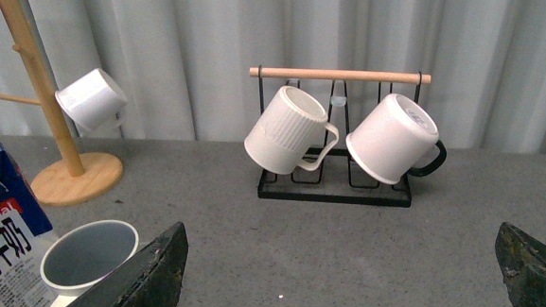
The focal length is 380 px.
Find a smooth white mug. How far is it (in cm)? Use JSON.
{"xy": [91, 100], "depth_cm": 51.9}
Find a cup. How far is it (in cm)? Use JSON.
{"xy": [293, 120], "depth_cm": 47.1}
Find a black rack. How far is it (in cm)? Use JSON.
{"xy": [323, 185], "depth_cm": 57.8}
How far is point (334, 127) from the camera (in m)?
0.500
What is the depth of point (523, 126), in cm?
67.1
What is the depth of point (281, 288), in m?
0.419
